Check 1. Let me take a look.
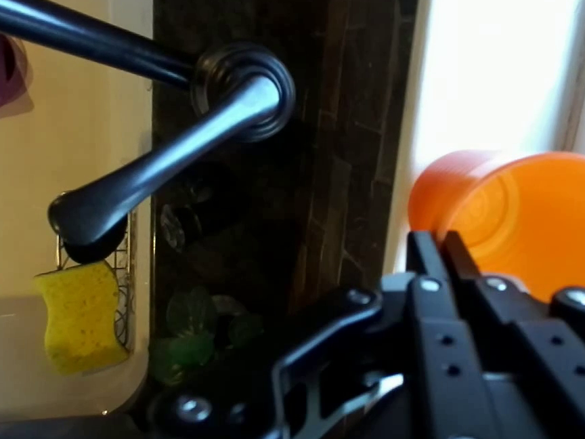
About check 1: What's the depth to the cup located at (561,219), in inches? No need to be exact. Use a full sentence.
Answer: The camera sees the cup located at (561,219) at a depth of 7 in.
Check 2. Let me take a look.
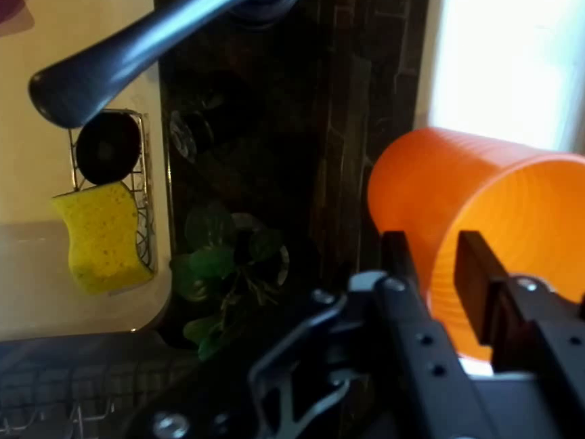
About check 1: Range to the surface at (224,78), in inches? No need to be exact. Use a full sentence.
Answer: The surface at (224,78) is at a depth of 10 in.
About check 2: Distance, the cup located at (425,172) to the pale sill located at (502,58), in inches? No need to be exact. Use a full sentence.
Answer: The distance separating the cup located at (425,172) and the pale sill located at (502,58) is roughly 3 in.
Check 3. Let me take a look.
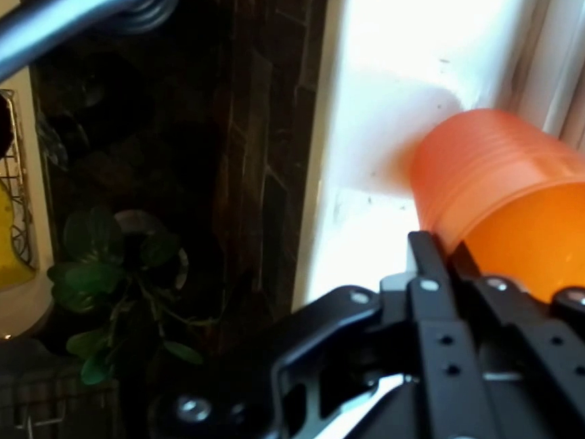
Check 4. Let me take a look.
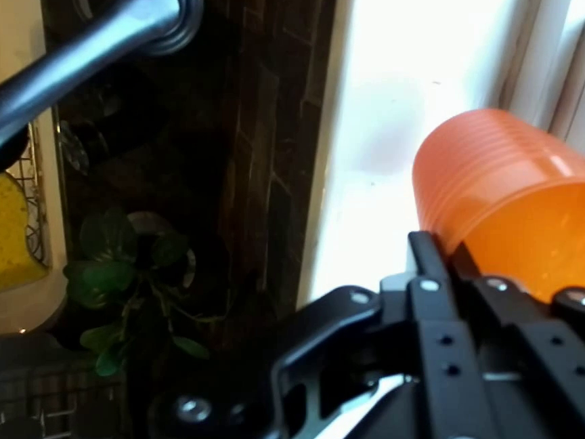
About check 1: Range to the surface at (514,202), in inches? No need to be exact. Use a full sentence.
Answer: From the look of it, the surface at (514,202) is 8 in from the camera.
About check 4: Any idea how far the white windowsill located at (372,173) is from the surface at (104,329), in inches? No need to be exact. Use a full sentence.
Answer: As the crow flies, the white windowsill located at (372,173) to the surface at (104,329) is 12 in.
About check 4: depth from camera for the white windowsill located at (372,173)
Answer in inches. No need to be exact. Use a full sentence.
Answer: The distance between the lens and the white windowsill located at (372,173) is 9 in.
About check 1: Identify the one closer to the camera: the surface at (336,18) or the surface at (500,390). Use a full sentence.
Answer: Looking at the surface at (336,18) and the surface at (500,390), the camera sits closer to the surface at (500,390).
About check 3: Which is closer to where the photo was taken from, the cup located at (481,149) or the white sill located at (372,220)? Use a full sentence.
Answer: Weighing the cup located at (481,149) against the white sill located at (372,220) for camera distance, the nearer is the cup.
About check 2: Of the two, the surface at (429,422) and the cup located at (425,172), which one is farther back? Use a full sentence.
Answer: Of the surface at (429,422) and the cup located at (425,172), the one with the larger depth is the cup located at (425,172).
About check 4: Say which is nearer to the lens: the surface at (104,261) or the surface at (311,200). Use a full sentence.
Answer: Depth-wise, of the surface at (104,261) and the surface at (311,200), the nearer is the surface at (311,200).
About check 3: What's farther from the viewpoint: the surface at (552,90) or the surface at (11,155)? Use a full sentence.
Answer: Comparing the surface at (11,155) and the surface at (552,90), the more distant object is the surface at (11,155).
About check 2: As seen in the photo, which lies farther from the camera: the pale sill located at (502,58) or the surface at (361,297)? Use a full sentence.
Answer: Measured from the camera, the farther of the pale sill located at (502,58) and the surface at (361,297) is the pale sill located at (502,58).
